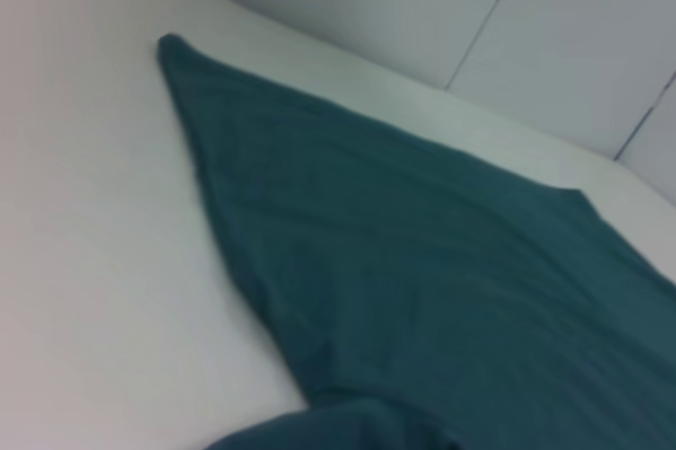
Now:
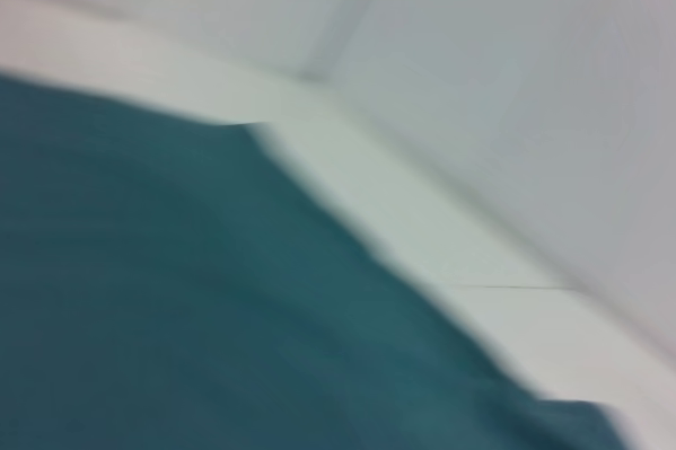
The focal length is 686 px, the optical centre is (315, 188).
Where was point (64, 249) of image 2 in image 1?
[450, 261]
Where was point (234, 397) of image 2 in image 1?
[595, 406]
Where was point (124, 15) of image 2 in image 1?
[454, 84]
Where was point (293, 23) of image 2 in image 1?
[608, 101]
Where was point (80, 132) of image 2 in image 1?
[442, 175]
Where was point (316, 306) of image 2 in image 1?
[653, 357]
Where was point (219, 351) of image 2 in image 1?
[577, 368]
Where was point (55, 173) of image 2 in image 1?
[432, 203]
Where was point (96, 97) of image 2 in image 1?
[447, 149]
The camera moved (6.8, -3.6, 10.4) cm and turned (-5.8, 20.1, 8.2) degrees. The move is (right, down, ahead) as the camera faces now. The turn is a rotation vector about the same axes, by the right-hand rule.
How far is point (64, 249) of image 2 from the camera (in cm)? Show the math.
Same point in image 1: (450, 261)
Lens distortion: small
Corrected for the turn = (450, 261) rotated by (5.8, -20.1, -8.2) degrees = (211, 188)
Disparity in x = 211 − 64 = 147 px
Pixels from centre = 211 − 315 = -104 px
Depth = (focal length × move right − pixels from centre × move ahead) ÷ disparity = (686 × 6.8 − (-104) × 10.4) ÷ 147 = (4664.8 − (-1081.6)) ÷ 147 = 5746.4 ÷ 147 = 39.1 cm
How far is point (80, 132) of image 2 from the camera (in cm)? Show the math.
Same point in image 1: (442, 175)
Lens distortion: small
Corrected for the turn = (442, 175) rotated by (5.8, -20.1, -8.2) degrees = (191, 104)
Disparity in x = 191 − 80 = 111 px
Pixels from centre = 191 − 315 = -124 px
Depth = (focal length × move right − pixels from centre × move ahead) ÷ disparity = (686 × 6.8 − (-124) × 10.4) ÷ 111 = (4664.8 − (-1289.6)) ÷ 111 = 5954.4 ÷ 111 = 53.6 cm
